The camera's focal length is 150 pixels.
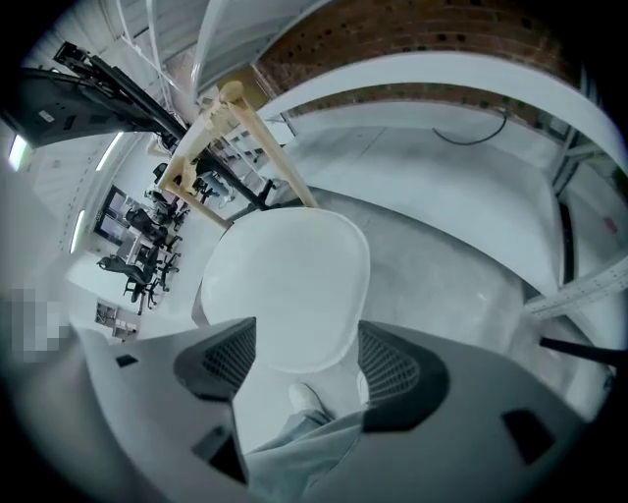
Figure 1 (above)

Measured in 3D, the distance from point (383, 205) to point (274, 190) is 1.063 m.
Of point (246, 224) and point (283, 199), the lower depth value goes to point (246, 224).
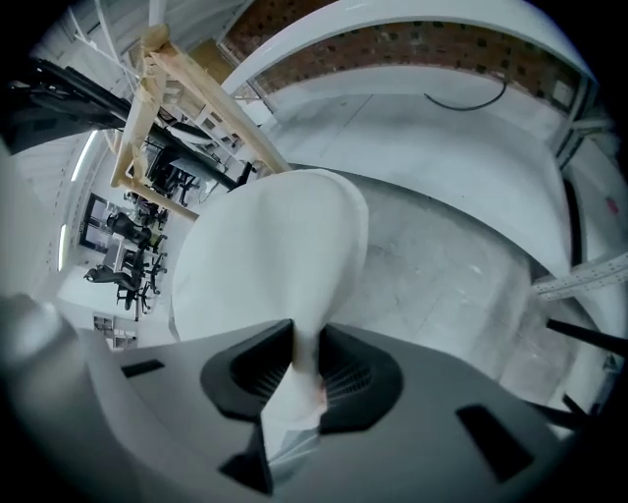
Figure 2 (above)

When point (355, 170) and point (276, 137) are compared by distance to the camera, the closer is point (355, 170).
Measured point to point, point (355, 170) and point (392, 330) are 0.565 m apart.
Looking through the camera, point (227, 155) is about 1.772 m away.
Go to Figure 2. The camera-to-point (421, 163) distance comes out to 0.358 m.
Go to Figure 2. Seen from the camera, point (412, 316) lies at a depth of 0.404 m.
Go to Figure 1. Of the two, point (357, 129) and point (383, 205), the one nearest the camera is point (383, 205).
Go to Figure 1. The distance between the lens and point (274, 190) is 1.302 m.
